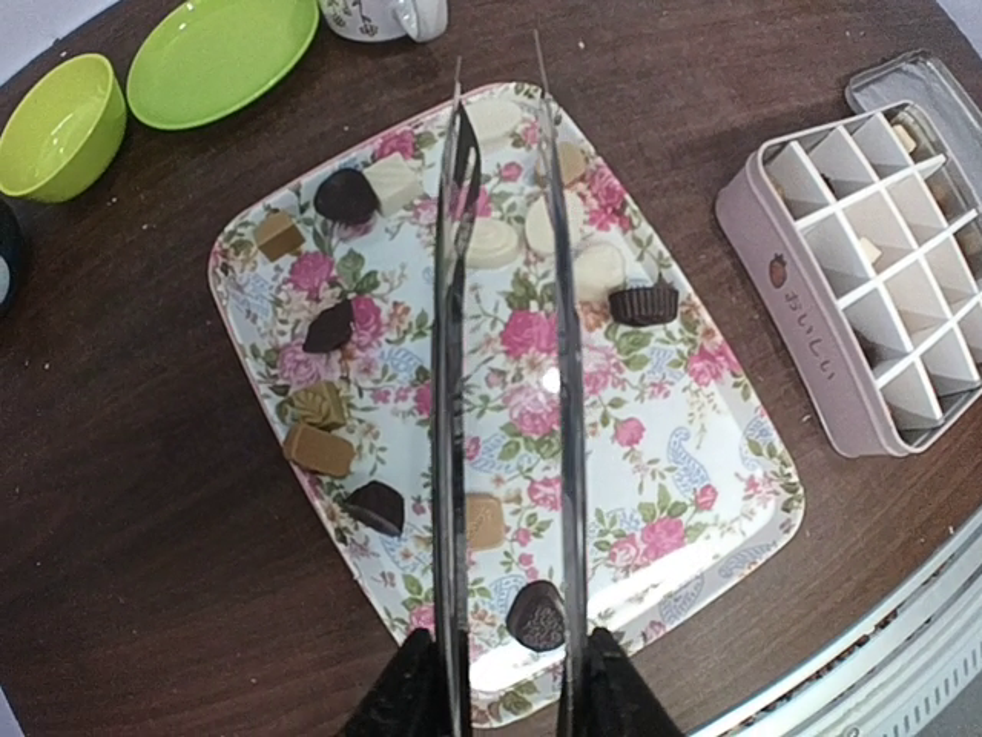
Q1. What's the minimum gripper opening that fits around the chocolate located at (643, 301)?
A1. 2.1 centimetres

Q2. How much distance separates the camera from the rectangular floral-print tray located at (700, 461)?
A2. 25.1 centimetres

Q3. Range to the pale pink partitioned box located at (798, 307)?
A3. 24.4 centimetres

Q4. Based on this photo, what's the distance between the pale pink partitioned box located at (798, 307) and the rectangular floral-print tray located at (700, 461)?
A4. 9.8 centimetres

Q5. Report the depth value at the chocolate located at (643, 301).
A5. 24.0 centimetres

